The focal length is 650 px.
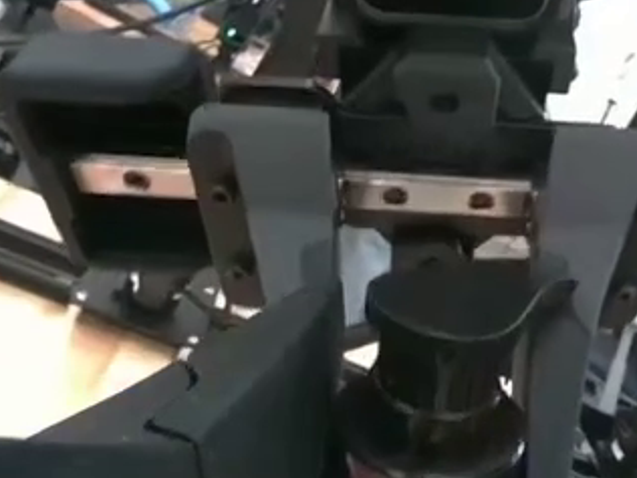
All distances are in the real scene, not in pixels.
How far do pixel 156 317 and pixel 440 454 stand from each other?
60.9 cm

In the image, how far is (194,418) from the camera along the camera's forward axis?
6.7 centimetres

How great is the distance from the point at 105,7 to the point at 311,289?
1.912 metres

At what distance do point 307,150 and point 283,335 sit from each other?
0.198 ft

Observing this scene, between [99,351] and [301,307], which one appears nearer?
[301,307]

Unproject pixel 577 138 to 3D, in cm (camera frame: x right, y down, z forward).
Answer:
(5.4, -2.1, 12.8)

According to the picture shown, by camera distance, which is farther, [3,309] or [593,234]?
[3,309]

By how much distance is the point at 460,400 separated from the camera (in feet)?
0.305

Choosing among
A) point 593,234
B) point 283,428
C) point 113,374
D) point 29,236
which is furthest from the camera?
point 29,236

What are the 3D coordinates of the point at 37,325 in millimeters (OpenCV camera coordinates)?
(-238, 74, 631)

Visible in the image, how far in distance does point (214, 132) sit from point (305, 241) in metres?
0.030

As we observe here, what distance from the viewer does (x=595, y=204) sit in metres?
0.128

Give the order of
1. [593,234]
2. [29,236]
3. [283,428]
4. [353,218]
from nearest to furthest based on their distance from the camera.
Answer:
[283,428] → [593,234] → [353,218] → [29,236]

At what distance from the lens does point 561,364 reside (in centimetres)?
11.6

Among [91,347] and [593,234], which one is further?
[91,347]

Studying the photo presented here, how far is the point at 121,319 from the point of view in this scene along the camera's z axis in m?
0.663

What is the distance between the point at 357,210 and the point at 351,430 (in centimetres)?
6.3

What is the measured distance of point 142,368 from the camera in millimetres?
642

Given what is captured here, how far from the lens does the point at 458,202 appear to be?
144mm

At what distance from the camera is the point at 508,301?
9.6 cm

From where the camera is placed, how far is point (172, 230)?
17.7cm

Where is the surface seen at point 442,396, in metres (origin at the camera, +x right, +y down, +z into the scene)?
(0.018, 0.022, 0.093)
